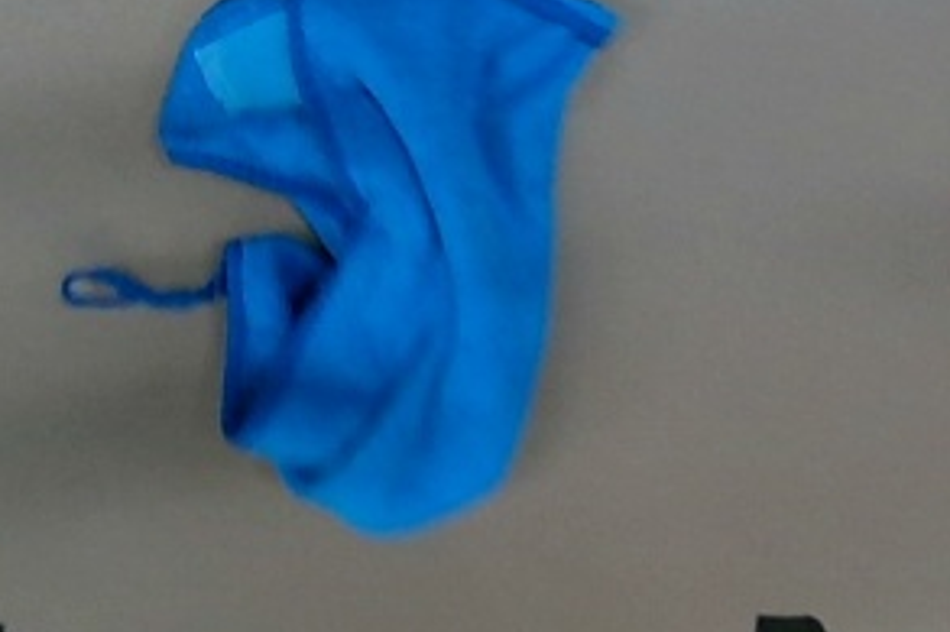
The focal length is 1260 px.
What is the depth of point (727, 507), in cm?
39.5
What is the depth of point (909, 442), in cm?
39.0
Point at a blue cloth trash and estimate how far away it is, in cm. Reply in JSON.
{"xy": [384, 92], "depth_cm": 34.2}
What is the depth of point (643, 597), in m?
0.401
